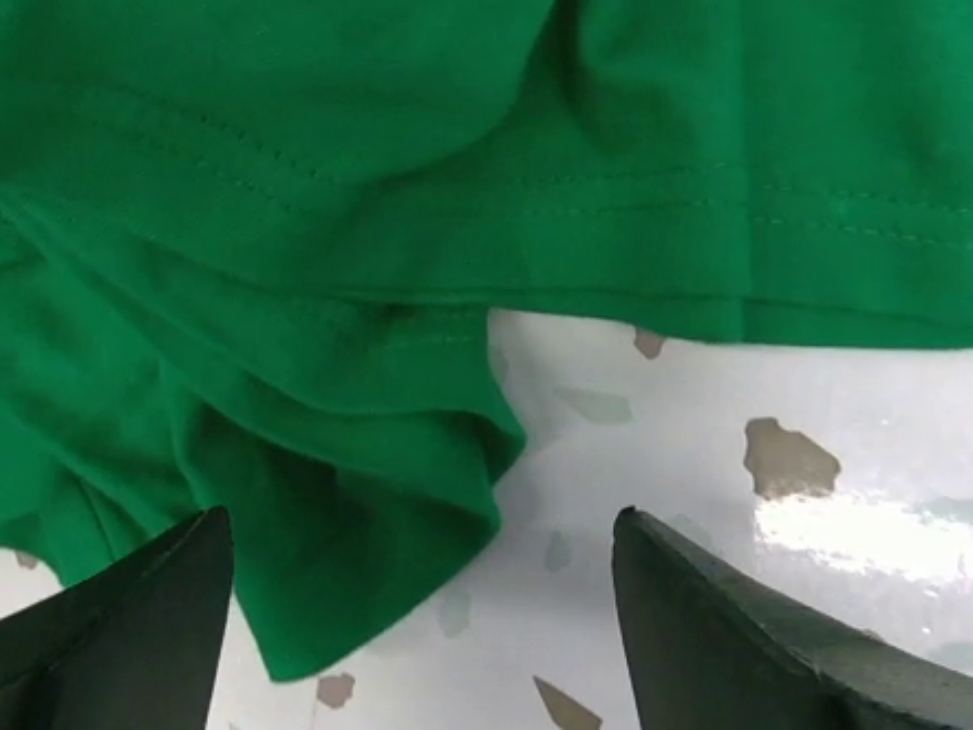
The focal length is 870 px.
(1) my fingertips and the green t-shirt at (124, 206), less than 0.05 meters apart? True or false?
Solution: False.
